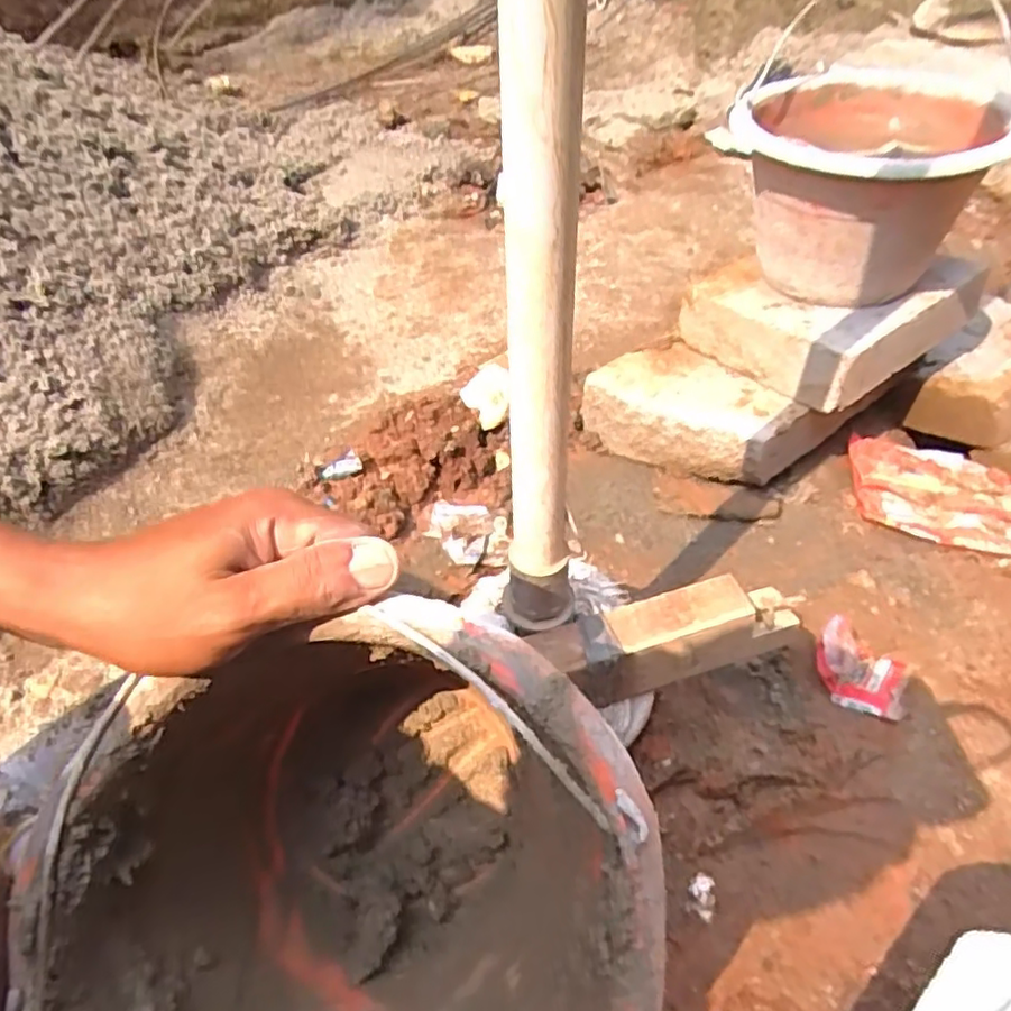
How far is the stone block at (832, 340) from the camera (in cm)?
78.7
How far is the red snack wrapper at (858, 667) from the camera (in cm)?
59.7
